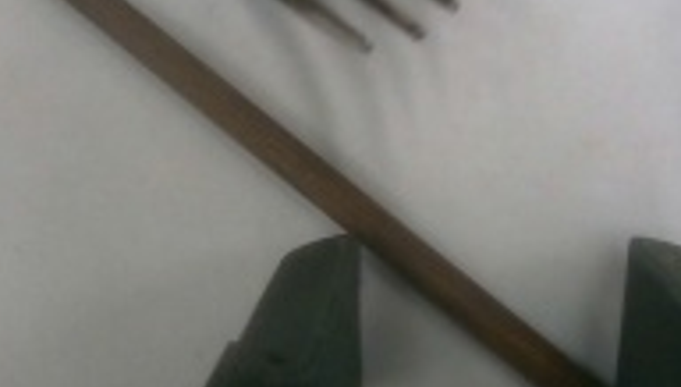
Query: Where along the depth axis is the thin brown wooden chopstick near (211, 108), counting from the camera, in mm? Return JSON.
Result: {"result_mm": 110}
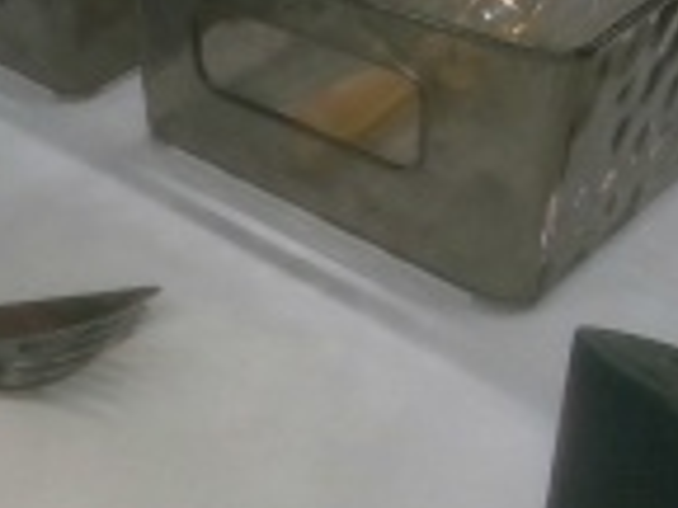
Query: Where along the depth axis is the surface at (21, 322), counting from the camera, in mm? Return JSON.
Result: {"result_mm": 271}
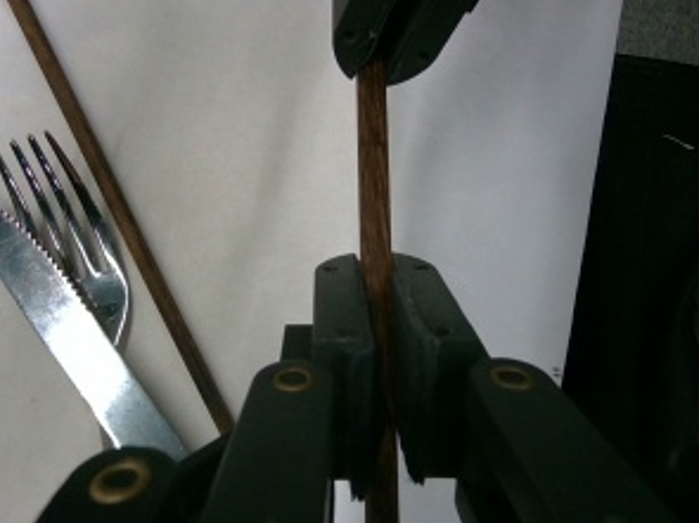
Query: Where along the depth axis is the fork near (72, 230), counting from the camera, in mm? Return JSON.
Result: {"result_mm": 151}
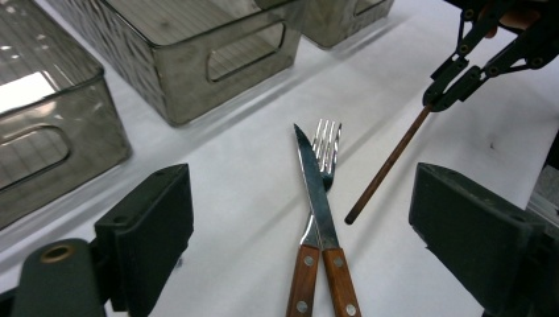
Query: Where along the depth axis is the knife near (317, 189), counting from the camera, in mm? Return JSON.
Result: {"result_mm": 212}
